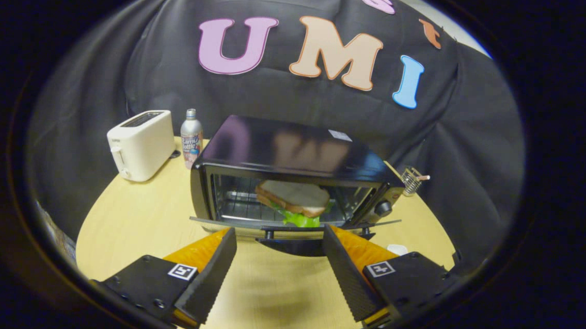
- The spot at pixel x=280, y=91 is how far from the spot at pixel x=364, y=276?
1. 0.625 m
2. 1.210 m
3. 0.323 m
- 1
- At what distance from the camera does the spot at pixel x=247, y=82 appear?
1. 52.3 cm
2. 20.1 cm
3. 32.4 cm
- 1
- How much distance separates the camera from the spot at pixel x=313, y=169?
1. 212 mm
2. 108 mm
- 1
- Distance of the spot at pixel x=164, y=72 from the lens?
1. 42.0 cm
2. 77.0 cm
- 1
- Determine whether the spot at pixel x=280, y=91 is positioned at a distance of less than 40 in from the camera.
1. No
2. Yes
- 2
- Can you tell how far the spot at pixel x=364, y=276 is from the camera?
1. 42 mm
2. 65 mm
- 2
